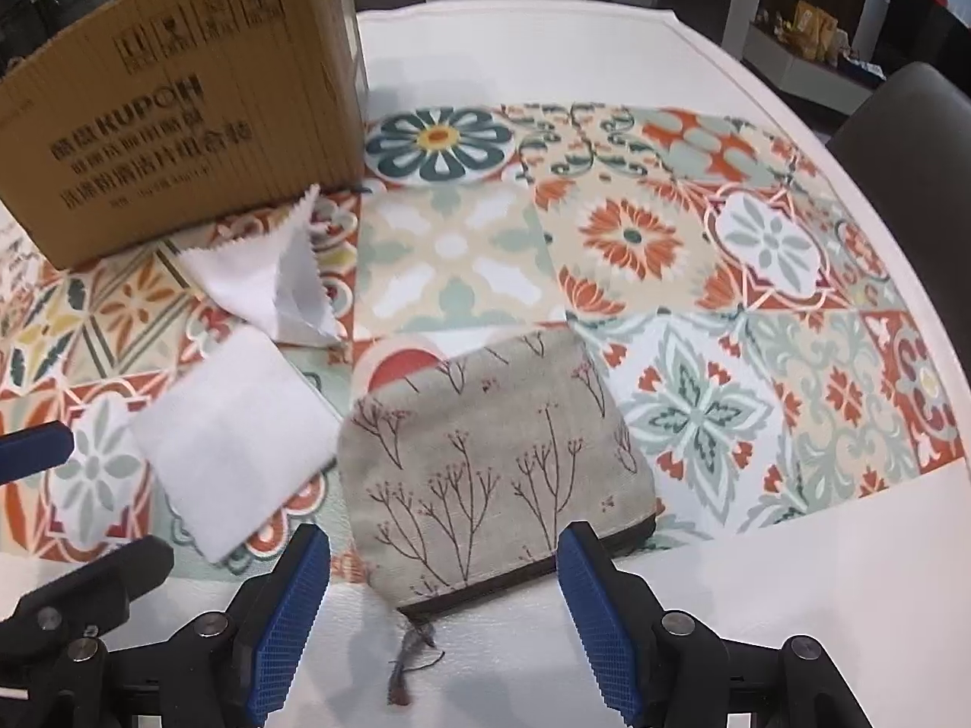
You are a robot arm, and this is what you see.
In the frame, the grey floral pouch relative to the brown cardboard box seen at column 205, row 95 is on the right.
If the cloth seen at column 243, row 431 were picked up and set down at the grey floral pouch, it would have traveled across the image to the right.
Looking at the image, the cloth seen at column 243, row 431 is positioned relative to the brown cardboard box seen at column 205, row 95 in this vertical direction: down.
